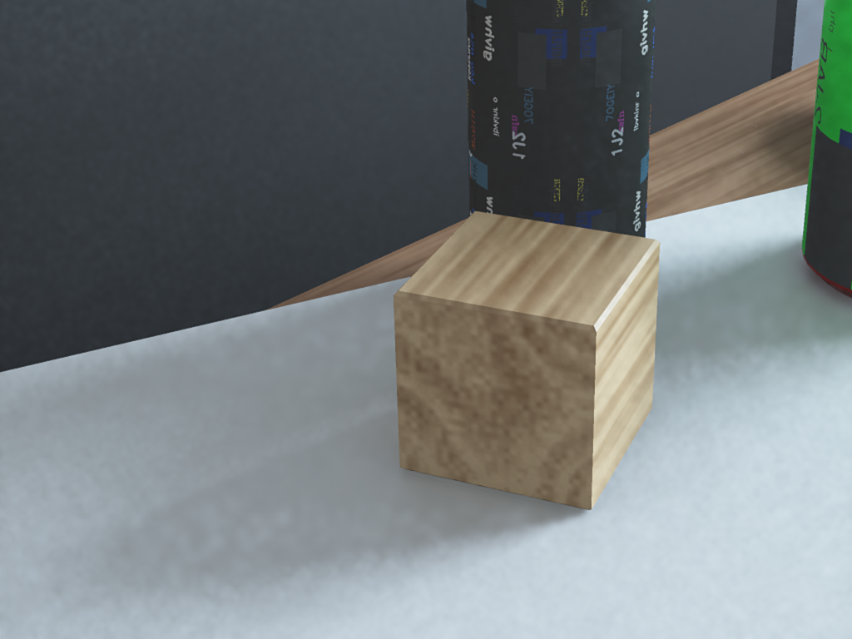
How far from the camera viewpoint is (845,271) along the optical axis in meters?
0.47

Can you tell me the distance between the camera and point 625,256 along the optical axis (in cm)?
39.2

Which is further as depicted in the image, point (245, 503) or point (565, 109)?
point (565, 109)

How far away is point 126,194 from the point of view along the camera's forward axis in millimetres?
853

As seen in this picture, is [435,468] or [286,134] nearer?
[435,468]

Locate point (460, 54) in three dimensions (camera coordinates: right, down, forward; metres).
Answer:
(0.021, -0.162, 1.004)

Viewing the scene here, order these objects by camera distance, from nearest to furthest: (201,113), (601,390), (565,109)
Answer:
(601,390) < (565,109) < (201,113)

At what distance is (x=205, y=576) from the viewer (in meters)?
0.37

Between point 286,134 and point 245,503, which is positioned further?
point 286,134

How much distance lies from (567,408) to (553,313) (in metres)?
0.02

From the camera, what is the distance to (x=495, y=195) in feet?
1.51

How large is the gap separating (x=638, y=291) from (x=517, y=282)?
0.100 feet

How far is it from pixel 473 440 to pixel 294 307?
108mm

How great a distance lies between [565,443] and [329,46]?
1.906 ft

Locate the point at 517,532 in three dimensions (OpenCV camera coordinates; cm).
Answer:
(2.1, 4.9, 37.8)

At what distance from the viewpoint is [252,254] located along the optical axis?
931 mm

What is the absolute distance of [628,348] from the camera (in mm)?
390

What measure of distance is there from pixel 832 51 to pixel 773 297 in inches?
2.87

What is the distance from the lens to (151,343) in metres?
0.46

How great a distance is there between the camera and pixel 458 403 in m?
0.39

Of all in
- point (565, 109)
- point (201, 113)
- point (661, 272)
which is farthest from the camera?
point (201, 113)

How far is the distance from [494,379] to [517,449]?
0.73 inches

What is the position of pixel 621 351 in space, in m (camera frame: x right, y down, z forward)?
(0.046, 0.007, 0.384)
